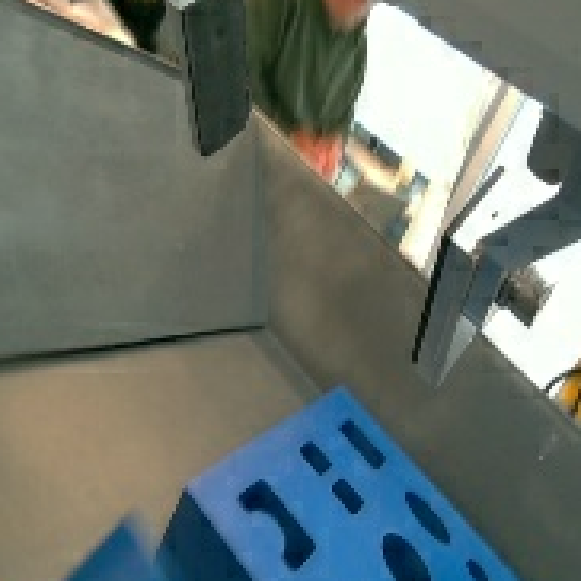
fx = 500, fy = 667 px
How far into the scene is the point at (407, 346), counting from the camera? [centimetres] 53.2cm
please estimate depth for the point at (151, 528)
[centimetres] 32.4cm
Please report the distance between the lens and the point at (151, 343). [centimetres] 46.2cm
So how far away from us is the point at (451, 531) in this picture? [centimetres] 41.3cm
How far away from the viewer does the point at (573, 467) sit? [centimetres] 45.5cm
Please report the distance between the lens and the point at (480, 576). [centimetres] 39.9cm
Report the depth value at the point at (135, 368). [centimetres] 42.5cm
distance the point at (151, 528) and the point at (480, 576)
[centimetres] 26.6cm
